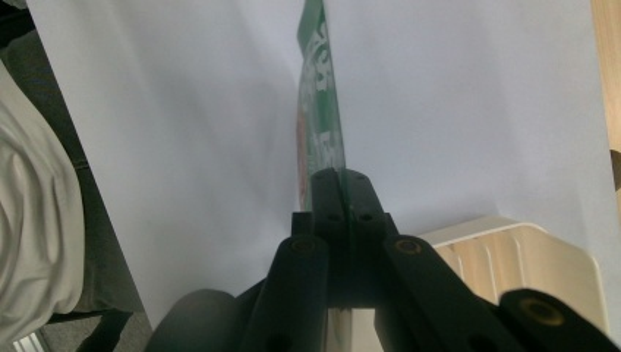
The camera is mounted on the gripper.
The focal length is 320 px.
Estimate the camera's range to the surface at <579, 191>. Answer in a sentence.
In camera coordinates, the surface at <579, 191> has a depth of 0.31 m.
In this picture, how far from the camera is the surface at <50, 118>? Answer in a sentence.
The estimated depth of the surface at <50, 118> from the camera is 0.39 m.
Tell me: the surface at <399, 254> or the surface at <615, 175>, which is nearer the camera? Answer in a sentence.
Comparing how far the surface at <399, 254> and the surface at <615, 175> are from the camera, the nearer is the surface at <399, 254>.
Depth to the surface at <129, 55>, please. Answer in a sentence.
Looking through the camera, the surface at <129, 55> is about 0.29 m away.
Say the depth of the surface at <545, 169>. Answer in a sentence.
Seen from the camera, the surface at <545, 169> lies at a depth of 0.31 m.
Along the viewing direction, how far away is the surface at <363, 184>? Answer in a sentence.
Looking through the camera, the surface at <363, 184> is about 0.11 m away.
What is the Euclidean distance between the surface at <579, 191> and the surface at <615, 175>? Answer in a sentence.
The real-world distance between the surface at <579, 191> and the surface at <615, 175> is approximately 0.06 m.
